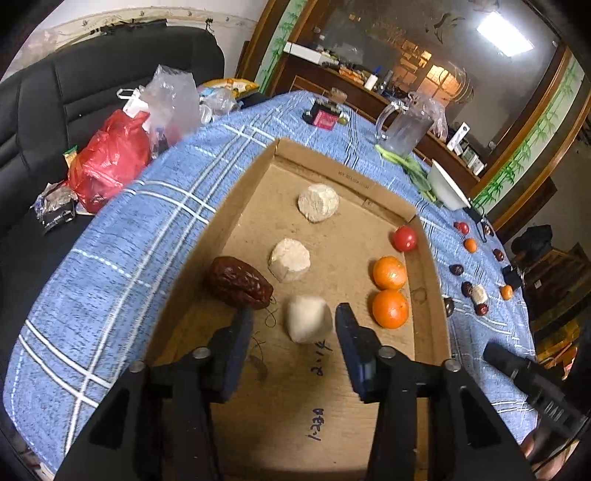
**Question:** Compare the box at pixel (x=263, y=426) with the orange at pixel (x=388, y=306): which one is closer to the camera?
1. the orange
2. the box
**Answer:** 2. the box

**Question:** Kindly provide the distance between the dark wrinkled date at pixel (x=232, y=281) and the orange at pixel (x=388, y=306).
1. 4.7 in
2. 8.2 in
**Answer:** 1. 4.7 in

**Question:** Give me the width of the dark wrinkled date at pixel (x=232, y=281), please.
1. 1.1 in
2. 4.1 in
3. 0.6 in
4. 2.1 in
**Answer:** 1. 1.1 in

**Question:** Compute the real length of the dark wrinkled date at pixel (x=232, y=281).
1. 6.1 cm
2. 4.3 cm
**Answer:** 2. 4.3 cm

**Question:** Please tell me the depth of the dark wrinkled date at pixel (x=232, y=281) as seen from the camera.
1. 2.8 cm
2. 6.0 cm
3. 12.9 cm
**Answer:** 3. 12.9 cm

